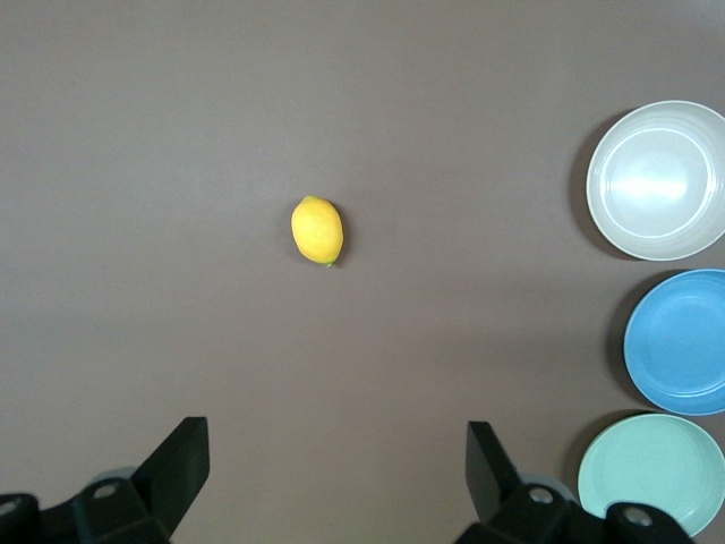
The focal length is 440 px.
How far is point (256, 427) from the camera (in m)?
0.634
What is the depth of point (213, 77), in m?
0.576
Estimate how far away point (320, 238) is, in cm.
54.7
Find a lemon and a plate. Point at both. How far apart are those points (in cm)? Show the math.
Lemon: at (315, 218), depth ≈ 54.5 cm
Plate: at (655, 176), depth ≈ 56.3 cm
Gap in the image plane ≈ 44.1 cm
Depth gap = 56.3 - 54.5 = 1.8 cm
Distance = √(gap in the image plane² + depth gap²) = √(44.1² + 1.8²) = 44.1 cm
